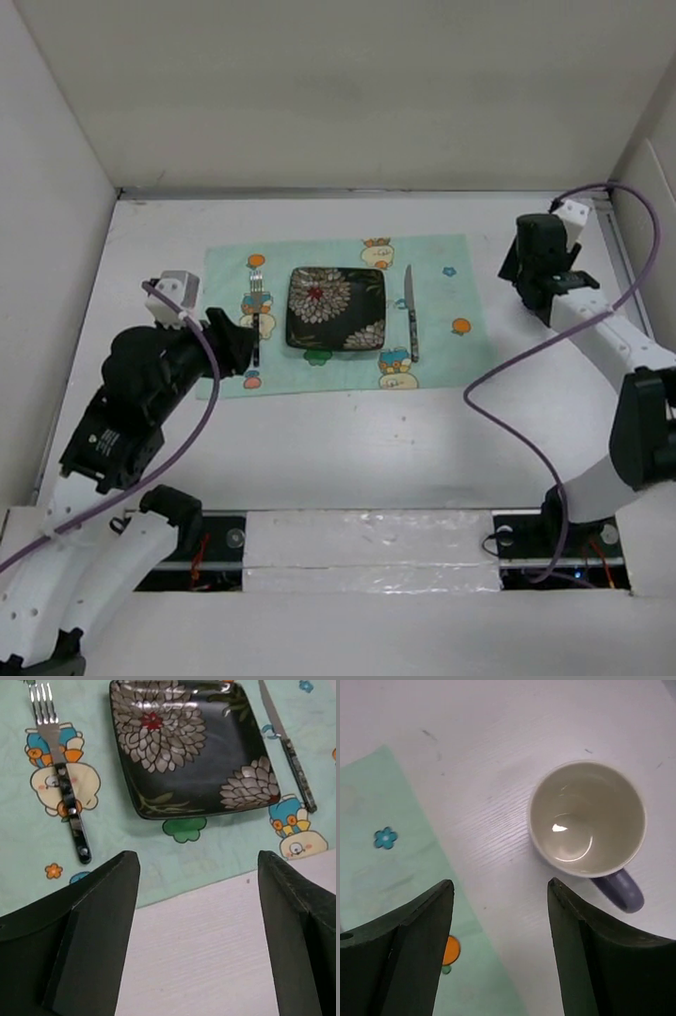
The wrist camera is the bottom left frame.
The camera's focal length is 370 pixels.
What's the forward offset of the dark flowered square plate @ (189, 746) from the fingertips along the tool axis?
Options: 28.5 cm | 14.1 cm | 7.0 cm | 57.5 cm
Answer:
28.5 cm
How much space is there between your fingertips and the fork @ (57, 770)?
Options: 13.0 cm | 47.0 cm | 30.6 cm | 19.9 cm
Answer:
30.6 cm
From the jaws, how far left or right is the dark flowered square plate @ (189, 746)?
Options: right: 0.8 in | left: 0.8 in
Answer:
left: 0.8 in
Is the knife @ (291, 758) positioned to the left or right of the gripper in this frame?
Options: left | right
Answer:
right
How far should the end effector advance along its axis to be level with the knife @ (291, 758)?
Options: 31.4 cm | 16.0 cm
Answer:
31.4 cm
